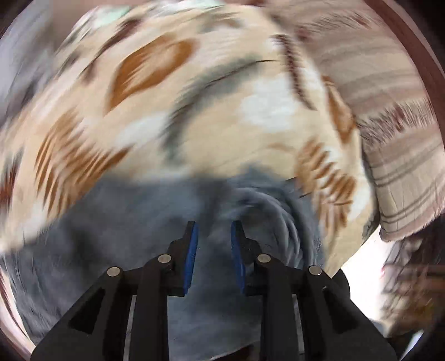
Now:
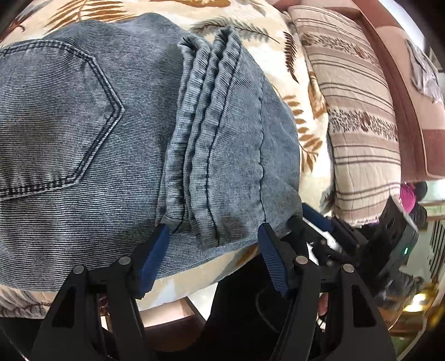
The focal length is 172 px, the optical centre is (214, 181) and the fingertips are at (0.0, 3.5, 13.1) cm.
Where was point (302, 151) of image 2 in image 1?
[334, 207]
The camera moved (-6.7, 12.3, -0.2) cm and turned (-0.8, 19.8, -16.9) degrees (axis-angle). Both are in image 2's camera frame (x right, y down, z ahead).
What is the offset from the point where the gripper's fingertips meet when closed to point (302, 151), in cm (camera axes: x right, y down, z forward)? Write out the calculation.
In image 1: (334, 207)
Lens distortion: too large to triangulate
Depth ≈ 25.0 cm
Right of the camera ≈ 14.4 cm
Down from the camera ≈ -4.9 cm
From the fingertips = (right, down, depth) − fingertips = (14.4, -4.9, 25.0) − (0.0, 3.5, 13.1) = (14.4, -8.4, 11.9) cm
Between the fingers? no
